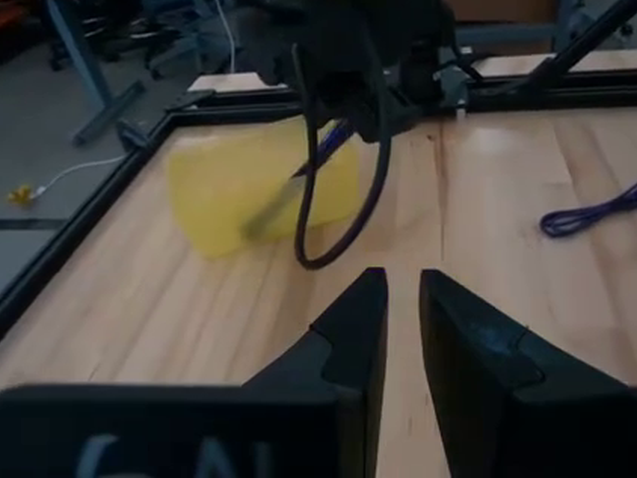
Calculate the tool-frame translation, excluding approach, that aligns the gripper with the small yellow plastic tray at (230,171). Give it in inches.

5.7 inches to the left and 2.9 inches down

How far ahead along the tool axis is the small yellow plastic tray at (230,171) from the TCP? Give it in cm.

37.3 centimeters

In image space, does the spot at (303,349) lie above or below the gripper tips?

below

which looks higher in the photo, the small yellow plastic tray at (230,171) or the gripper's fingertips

the small yellow plastic tray at (230,171)

